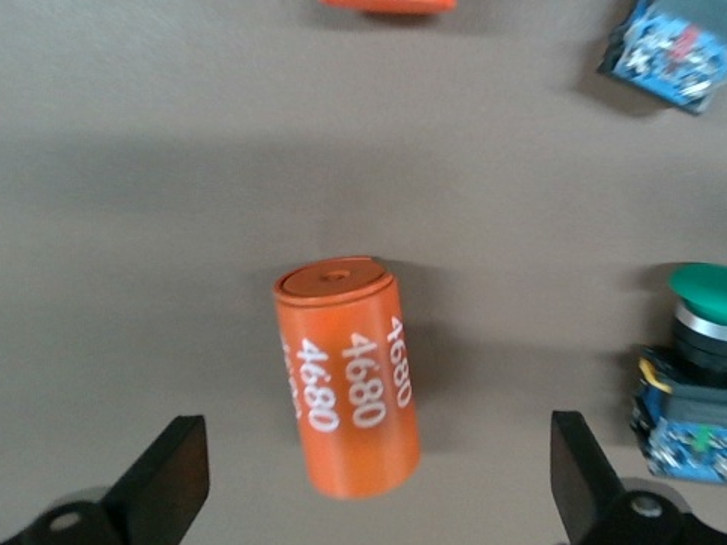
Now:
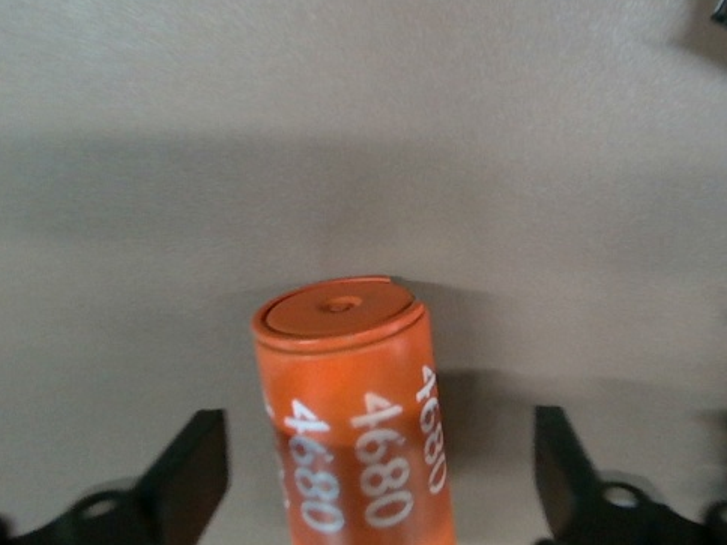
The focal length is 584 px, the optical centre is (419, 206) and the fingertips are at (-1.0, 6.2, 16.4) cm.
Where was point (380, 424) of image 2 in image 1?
[362, 355]
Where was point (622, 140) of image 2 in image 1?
[536, 156]
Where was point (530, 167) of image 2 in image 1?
[471, 176]
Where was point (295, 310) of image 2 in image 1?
[303, 279]
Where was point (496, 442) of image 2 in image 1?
[449, 377]
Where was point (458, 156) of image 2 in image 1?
[418, 168]
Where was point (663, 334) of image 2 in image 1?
[569, 296]
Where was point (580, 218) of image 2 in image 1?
[507, 213]
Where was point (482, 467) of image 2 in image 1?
[441, 396]
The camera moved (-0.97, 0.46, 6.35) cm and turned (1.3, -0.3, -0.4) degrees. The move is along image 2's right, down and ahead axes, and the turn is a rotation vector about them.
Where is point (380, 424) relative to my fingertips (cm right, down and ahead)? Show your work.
Match in image 1: (362, 355)
Lens distortion: small
Corrected for the turn = (362, 355) rotated by (-1.3, 0.3, 0.4) degrees = (364, 369)
Shift in y = 369 − 424 = -55 px
Pixels from centre = 369 − 206 = 163 px
Depth = (focal length × move down − pixels from centre × move ahead) / shift = (584 × 0.46 − 163 × 6.35) / (-55) = (268.64 − 1035.05) / (-55) = -766.41 / (-55) = 13.9 cm
Right of the camera = (x − centre x) × depth / focal length = (380 − 419) × 13.9 / 584 = -0.9 cm
Down from the camera = (y − centre y) × depth / focal length = (424 − 206) × 13.9 / 584 = 5.2 cm
From the fingertips = (right, down, depth) − fingertips = (-0.9, 5.2, 13.9) − (-1.0, 6.2, 16.4) = (0.1, -1.0, -2.5) cm
Between the fingers? maybe
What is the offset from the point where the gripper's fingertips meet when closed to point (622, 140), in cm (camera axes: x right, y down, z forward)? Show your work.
Match in image 1: (536, 156)
Lens distortion: small
Corrected for the turn = (536, 156) rotated by (-1.3, 0.3, 0.4) degrees = (539, 170)
Shift in x = 539 − 622 = -83 px
Pixels from centre = 539 − 419 = 120 px
Depth = (focal length × move right − pixels from centre × move ahead) / shift = (584 × (-0.97) − 120 × 6.35) / (-83) = (-566.48 − 762) / (-83) = -1328.48 / (-83) = 16.0 cm
Right of the camera = (x − centre x) × depth / focal length = (622 − 419) × 16.0 / 584 = 5.6 cm
Down from the camera = (y − centre y) × depth / focal length = (140 − 206) × 16.0 / 584 = -1.8 cm
From the fingertips = (right, down, depth) − fingertips = (5.6, -1.8, 16.0) − (-1.0, 6.2, 16.4) = (6.6, -8.0, -0.4) cm
Between the fingers? no
